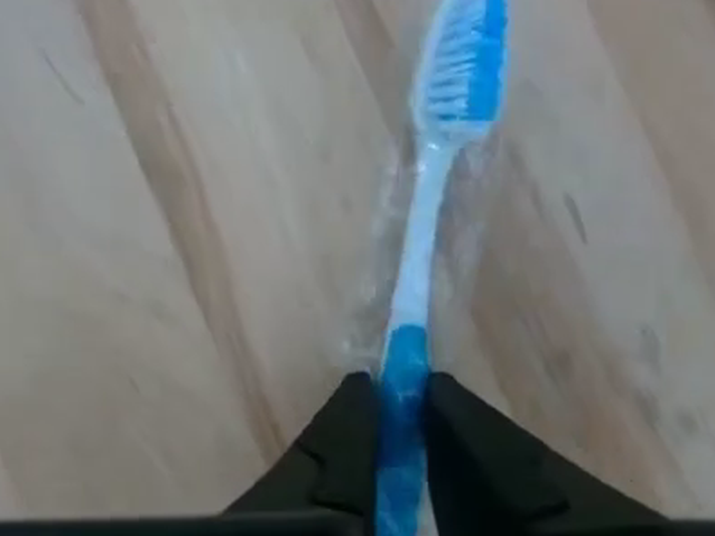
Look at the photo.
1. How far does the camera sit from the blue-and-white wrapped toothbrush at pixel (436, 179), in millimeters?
approximately 107 mm
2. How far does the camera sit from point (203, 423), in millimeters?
approximately 106 mm
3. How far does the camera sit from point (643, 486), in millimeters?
approximately 108 mm
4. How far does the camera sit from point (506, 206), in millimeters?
approximately 110 mm
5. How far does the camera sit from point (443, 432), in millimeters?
approximately 85 mm
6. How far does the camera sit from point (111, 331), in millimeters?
approximately 106 mm
